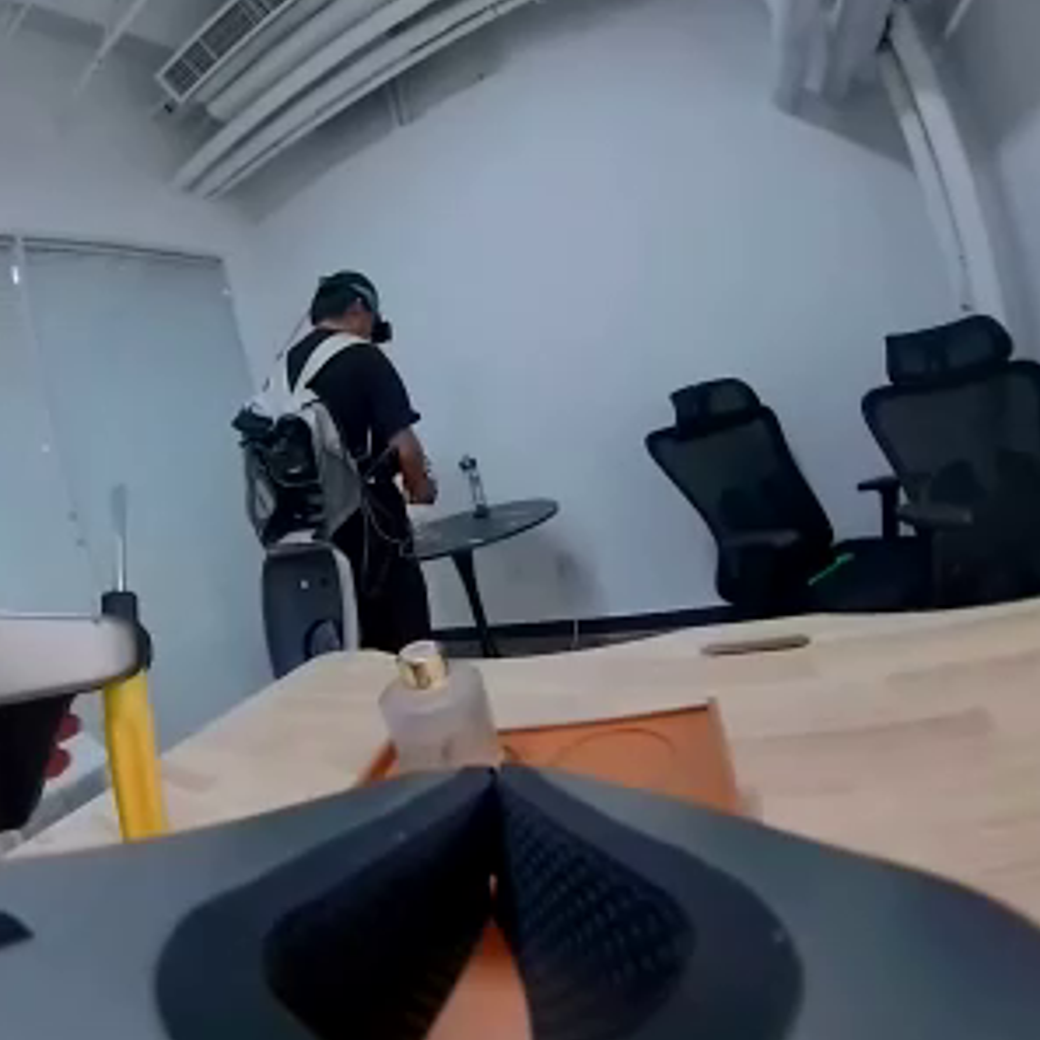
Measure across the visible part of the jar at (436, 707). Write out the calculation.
Actual size ≈ 6.1 cm
Opposite edges: (388, 720), (486, 695)
Apparent size = √((486 - 388)² + (720 - 695)²) = 101 px
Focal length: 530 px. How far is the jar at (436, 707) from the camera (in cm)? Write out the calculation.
Distance from the camera = focal length × actual size / apparent size = 530 × 6.1 / 101 = 32.0 cm
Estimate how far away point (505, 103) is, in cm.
194.9
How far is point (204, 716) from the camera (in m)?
2.067
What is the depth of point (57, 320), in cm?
171.3
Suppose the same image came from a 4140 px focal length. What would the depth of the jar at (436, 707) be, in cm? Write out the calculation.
Distance from the camera = focal length × actual size / apparent size = 4140 × 6.1 / 101 = 250.0 cm
